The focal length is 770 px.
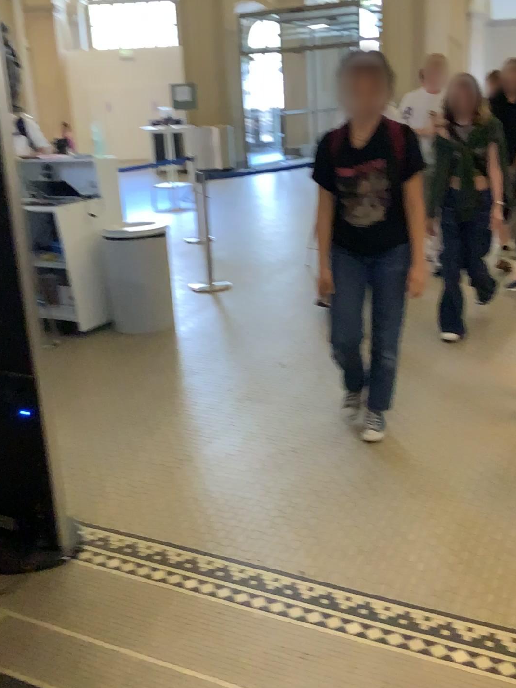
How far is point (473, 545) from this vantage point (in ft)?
8.65

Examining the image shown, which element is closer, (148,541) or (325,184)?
(148,541)

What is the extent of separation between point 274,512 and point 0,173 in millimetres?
1555

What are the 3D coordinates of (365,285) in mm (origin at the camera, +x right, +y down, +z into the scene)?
(469, -256, 3336)

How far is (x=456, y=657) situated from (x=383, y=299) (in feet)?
5.18

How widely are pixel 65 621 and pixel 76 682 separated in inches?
11.0

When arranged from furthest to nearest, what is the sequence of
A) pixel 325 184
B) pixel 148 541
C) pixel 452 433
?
pixel 452 433, pixel 325 184, pixel 148 541

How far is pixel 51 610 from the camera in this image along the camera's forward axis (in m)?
2.45

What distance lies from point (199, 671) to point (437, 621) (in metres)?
0.71

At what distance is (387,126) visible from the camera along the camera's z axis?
10.2ft

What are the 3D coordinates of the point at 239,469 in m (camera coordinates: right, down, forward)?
(-0.08, 0.53, 3.28)

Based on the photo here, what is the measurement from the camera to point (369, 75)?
2977 millimetres

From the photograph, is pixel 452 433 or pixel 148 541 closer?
pixel 148 541

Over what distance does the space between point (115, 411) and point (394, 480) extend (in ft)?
5.00

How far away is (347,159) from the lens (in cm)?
313

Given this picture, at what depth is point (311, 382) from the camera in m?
4.20

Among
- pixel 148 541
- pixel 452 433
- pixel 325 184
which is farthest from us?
pixel 452 433

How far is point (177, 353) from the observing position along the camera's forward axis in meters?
4.73

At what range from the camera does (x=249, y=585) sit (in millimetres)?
2515

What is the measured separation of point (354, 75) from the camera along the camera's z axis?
9.85ft

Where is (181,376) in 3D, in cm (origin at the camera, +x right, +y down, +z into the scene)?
(-44, 18, 438)

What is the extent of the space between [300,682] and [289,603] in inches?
13.3
